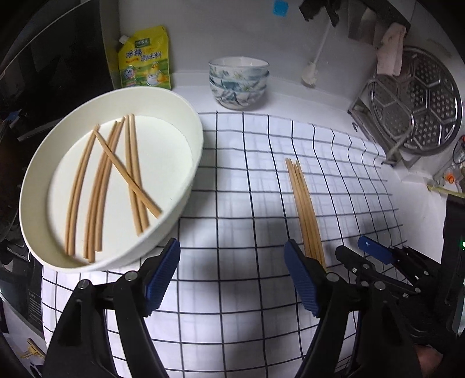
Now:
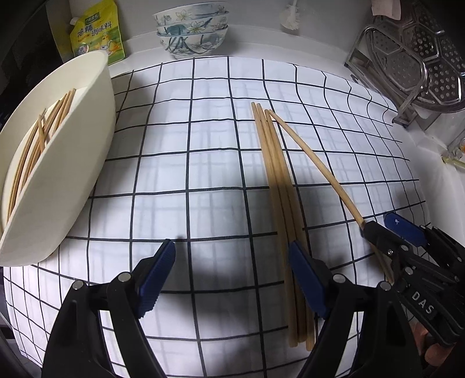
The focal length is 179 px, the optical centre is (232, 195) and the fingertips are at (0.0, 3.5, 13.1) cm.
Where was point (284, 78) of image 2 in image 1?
[305, 136]
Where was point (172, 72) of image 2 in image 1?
[227, 123]
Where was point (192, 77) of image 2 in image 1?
[243, 130]
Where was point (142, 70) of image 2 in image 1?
[201, 114]
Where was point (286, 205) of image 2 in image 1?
[308, 228]
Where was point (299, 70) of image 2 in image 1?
[316, 130]
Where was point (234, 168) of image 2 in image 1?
[279, 205]
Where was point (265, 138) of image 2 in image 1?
[296, 185]
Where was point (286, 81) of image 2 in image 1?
[307, 139]
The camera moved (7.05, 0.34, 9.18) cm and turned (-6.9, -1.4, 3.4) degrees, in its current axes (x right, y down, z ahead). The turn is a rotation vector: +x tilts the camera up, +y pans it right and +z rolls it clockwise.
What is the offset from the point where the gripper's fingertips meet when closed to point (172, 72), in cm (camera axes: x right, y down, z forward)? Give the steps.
Same point in image 1: (227, 123)
Lens distortion: too large to triangulate
Depth ≈ 19.0 cm
Right of the camera ≈ -8.1 cm
Down from the camera ≈ -16.6 cm
Offset = (right, down, depth) - fingertips = (-8.1, -16.6, 19.0) - (0.0, 3.5, 13.1) = (-8.1, -20.1, 5.9) cm
Between the fingers? no
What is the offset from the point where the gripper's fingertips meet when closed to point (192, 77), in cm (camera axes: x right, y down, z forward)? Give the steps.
Same point in image 1: (243, 130)
Lens distortion: too large to triangulate
Depth ≈ 19.3 cm
Right of the camera ≈ -5.2 cm
Down from the camera ≈ -15.5 cm
Offset = (right, down, depth) - fingertips = (-5.2, -15.5, 19.3) - (0.0, 3.5, 13.1) = (-5.2, -19.0, 6.2) cm
Between the fingers? no
